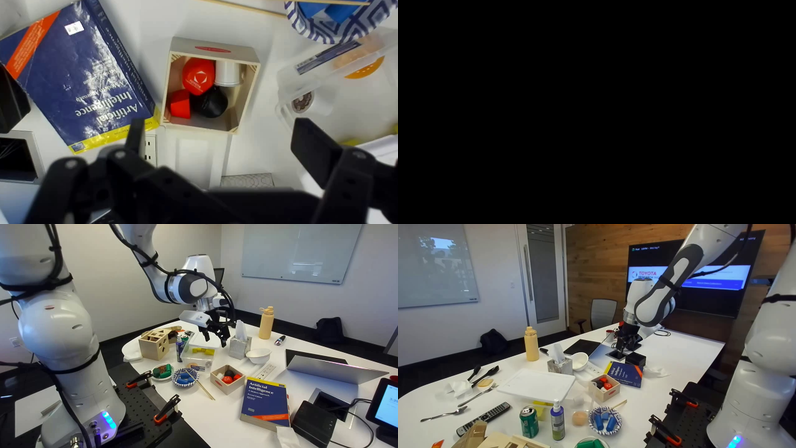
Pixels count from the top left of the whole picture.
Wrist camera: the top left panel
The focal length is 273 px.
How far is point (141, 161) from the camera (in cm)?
11.0
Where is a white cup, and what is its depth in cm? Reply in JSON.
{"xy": [228, 72], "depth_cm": 42.0}
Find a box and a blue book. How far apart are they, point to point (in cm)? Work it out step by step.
Box: at (183, 44), depth: about 41.1 cm
Blue book: at (71, 76), depth: about 43.6 cm
Gap across the image: about 18.2 cm
Depth gap = 43.6 - 41.1 = 2.5 cm
Distance = sqrt(gap across the image^2 + depth gap^2) = sqrt(18.2^2 + 2.5^2) = 18.4 cm
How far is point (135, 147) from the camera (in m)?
0.125
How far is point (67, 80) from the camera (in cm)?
43.9
